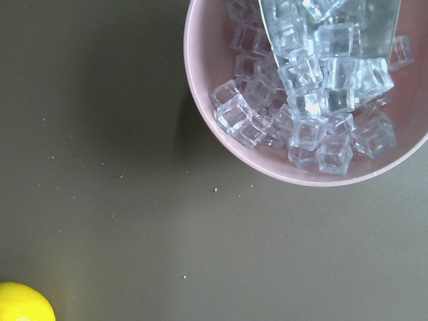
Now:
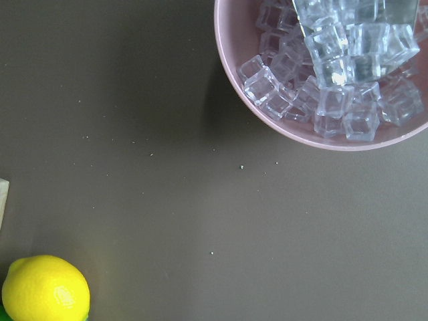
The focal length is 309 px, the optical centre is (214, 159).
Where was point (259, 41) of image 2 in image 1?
[234, 63]
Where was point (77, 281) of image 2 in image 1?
[42, 309]
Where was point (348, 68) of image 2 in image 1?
[322, 99]
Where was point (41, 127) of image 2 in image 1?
[3, 146]
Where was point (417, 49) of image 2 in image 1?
[391, 84]
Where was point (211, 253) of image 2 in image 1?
[184, 276]
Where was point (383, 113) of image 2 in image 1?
[356, 144]
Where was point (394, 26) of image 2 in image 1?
[368, 60]
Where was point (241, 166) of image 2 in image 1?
[215, 189]
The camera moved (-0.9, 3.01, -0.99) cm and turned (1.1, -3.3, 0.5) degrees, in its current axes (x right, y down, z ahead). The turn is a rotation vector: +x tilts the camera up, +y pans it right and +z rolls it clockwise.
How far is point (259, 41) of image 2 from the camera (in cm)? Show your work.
Match in image 1: (234, 63)
Lens distortion: small
Without the rotation = (234, 63) rotated by (-1.1, 3.3, -0.5) degrees = (251, 69)
Shift in y = 69 − 41 = 28 px
Pixels from centre = 69 − 159 = -90 px
Depth = (focal length × move down − pixels from centre × move ahead) / shift = (309 × 3.01 − (-90) × (-0.99)) / 28 = (930.09 − 89.1) / 28 = 840.99 / 28 = 30.0 cm
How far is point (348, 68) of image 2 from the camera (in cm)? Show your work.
Match in image 1: (322, 99)
Lens distortion: small
Without the rotation = (322, 99) rotated by (-1.1, 3.3, -0.5) degrees = (341, 103)
Shift in y = 103 − 68 = 35 px
Pixels from centre = 103 − 159 = -56 px
Depth = (focal length × move down − pixels from centre × move ahead) / shift = (309 × 3.01 − (-56) × (-0.99)) / 35 = (930.09 − 55.44) / 35 = 874.65 / 35 = 25.0 cm
